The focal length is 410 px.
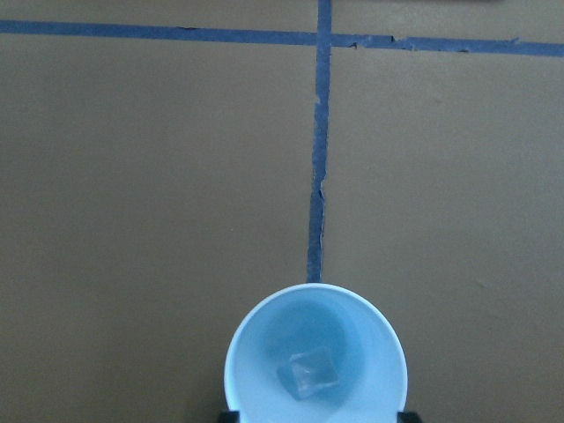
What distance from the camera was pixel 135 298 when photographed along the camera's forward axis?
0.845 ft

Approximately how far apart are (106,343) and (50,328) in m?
0.037

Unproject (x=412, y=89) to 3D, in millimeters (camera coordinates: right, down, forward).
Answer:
(89, -82, 278)

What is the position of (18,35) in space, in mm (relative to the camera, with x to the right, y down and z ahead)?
(-186, -123, 285)

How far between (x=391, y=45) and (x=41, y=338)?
300 mm

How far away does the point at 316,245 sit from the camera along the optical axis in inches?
10.33

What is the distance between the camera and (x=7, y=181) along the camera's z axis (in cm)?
26.9

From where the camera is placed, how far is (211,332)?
0.834 feet

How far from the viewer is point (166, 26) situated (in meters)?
0.286

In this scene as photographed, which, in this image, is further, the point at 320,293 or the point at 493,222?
the point at 493,222

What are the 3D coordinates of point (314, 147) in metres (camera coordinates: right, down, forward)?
(0.021, -0.042, 0.272)

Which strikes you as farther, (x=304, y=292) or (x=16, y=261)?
(x=16, y=261)

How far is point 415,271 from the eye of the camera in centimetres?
26.0

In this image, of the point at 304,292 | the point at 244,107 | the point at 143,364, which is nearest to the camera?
the point at 304,292

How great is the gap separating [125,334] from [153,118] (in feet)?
0.464

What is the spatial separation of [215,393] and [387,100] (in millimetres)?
219

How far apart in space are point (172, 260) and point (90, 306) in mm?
58

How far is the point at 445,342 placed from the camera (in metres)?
0.253

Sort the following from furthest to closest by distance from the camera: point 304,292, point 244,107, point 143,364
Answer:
point 244,107 > point 143,364 > point 304,292

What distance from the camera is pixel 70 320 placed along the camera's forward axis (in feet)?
0.838

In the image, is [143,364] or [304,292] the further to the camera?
[143,364]

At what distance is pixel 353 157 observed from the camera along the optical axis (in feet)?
0.890

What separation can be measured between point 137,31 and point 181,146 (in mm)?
90
